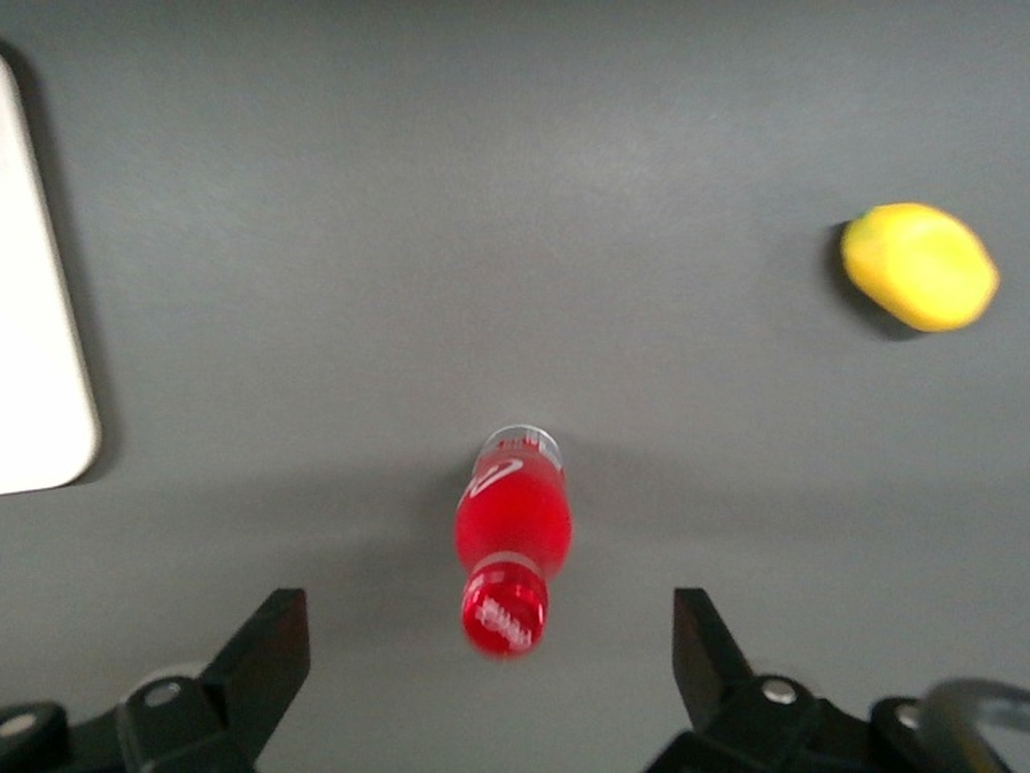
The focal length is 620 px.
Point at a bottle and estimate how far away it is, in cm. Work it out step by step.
Position in the image: (512, 524)
Opposite edges: (456, 541), (570, 541)
Span in the image = 570 - 456 = 114 px
Actual span ≈ 4.5 cm
Depth = focal length · actual span / span in the image = 620 · 4.5 / 114 = 24.5 cm
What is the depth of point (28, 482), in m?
0.37
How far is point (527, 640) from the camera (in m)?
0.18
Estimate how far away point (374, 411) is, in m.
0.36
